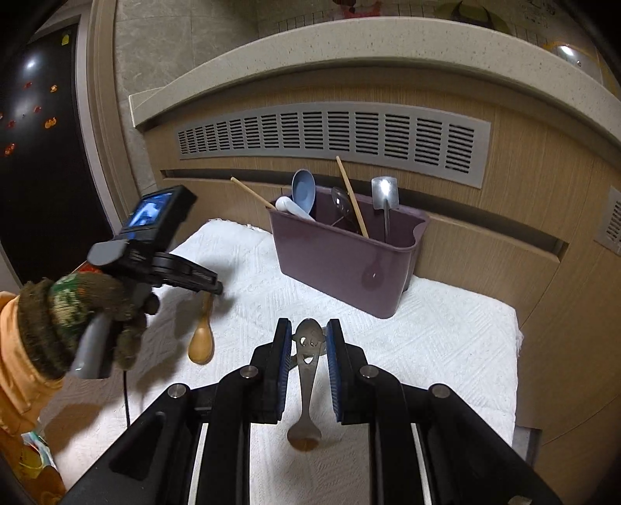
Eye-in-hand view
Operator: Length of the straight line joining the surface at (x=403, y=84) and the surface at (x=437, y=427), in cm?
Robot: That's roughly 28.6 centimetres.
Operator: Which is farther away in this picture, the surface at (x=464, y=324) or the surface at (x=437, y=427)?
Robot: The surface at (x=464, y=324) is more distant.
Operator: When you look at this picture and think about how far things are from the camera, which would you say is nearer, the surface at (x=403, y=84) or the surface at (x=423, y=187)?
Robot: The surface at (x=403, y=84).
